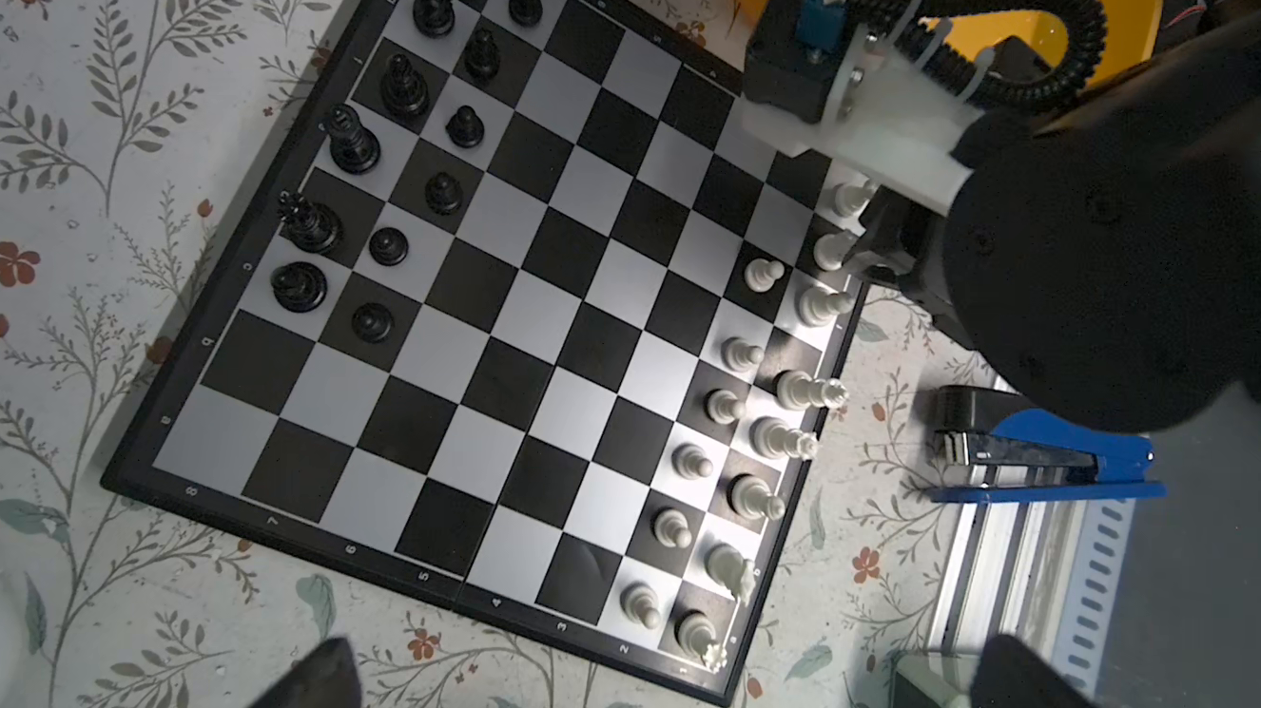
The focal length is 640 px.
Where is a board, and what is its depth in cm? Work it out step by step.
Pixel: (452, 459)
Edge pixels: (414, 596), (627, 1)
Size in pixels = sqrt((627 - 414)^2 + (596 - 1)^2) = 632 px
Real size ≈ 28.0 cm
Depth = focal length * real size / size in pixels = 640 * 28.0 / 632 = 28.4 cm
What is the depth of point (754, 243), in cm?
33.6
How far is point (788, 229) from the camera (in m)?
0.342
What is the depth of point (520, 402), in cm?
29.4
